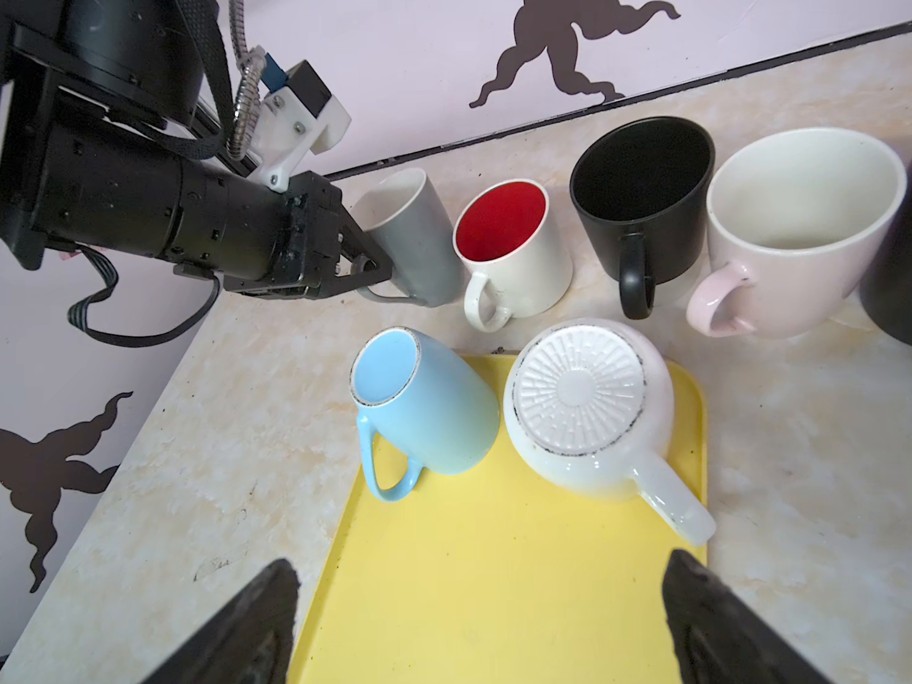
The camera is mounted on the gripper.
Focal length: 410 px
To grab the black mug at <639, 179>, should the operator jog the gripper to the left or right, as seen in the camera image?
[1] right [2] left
1
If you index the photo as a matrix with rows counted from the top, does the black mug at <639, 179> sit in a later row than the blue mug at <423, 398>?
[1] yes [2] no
2
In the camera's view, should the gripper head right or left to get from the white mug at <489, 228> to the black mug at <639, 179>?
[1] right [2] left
1
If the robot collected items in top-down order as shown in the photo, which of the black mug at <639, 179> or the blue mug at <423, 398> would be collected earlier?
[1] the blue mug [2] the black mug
2
